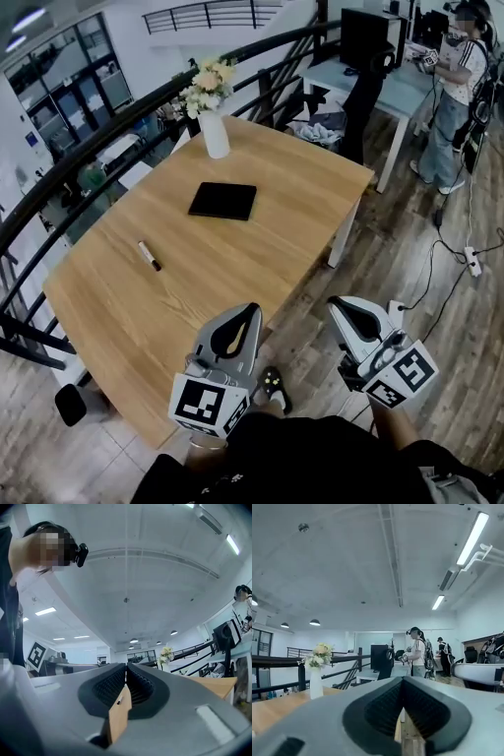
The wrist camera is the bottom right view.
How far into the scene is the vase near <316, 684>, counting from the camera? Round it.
0.7 m

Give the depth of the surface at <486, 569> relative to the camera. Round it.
1.6 m

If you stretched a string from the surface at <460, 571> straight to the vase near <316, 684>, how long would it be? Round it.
3.1 m

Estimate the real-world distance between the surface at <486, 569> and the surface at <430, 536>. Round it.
1.8 m

